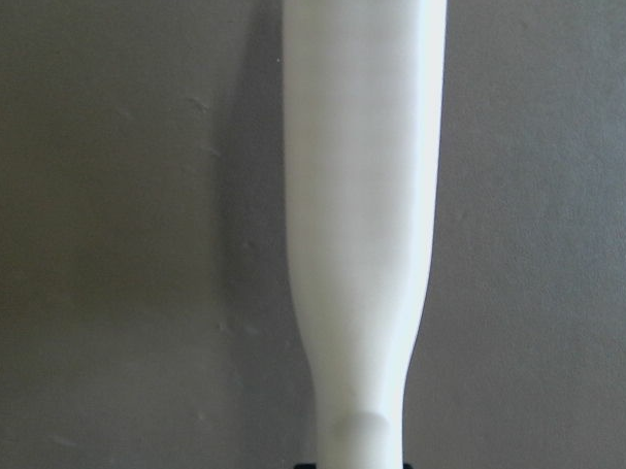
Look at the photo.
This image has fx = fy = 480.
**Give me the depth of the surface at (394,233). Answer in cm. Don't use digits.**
sixteen centimetres

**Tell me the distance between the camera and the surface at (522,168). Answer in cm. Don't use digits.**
twenty centimetres

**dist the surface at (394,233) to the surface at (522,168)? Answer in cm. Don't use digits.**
eight centimetres

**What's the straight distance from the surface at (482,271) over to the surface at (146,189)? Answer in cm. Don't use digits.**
fifteen centimetres

